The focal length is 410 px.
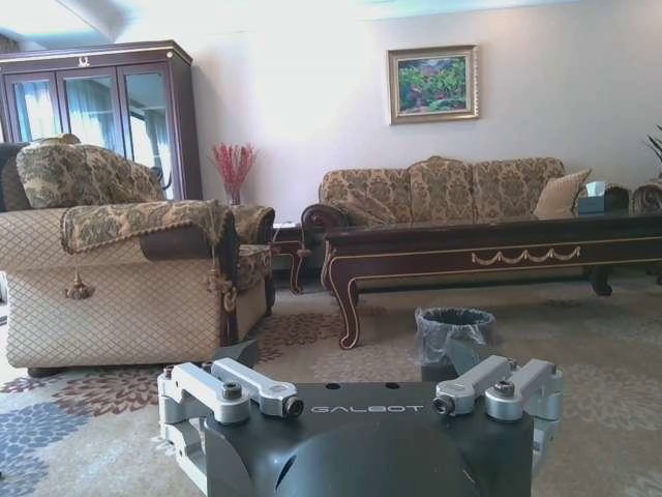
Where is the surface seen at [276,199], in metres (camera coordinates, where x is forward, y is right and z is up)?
(3.826, -0.526, 0.517)

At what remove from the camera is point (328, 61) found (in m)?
3.70

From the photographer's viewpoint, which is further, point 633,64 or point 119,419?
point 633,64

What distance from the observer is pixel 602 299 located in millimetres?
2342

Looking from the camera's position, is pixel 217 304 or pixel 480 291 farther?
pixel 480 291

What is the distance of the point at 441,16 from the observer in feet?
11.88

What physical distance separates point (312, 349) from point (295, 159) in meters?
2.37

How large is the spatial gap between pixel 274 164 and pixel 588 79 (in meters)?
2.92

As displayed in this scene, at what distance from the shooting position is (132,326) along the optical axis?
1588 mm

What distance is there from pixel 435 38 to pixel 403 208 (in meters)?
1.59

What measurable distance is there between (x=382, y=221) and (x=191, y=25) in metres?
2.58

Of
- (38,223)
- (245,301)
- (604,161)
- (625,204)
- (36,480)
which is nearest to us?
(36,480)

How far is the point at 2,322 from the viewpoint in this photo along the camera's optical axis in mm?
2659

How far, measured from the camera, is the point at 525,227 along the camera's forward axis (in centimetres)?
169.6

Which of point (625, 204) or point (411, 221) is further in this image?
point (411, 221)

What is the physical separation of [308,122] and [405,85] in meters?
0.94

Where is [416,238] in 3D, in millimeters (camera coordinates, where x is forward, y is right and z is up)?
(1726, 352, 67)

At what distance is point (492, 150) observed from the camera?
371.9cm

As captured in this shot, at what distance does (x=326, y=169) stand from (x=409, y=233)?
7.355ft

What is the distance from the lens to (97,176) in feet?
5.92

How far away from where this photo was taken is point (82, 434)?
3.882 feet

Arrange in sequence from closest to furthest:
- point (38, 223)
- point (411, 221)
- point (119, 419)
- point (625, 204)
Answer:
point (119, 419) < point (38, 223) < point (625, 204) < point (411, 221)

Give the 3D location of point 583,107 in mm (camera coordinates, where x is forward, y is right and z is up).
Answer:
(3641, 2258, 1327)
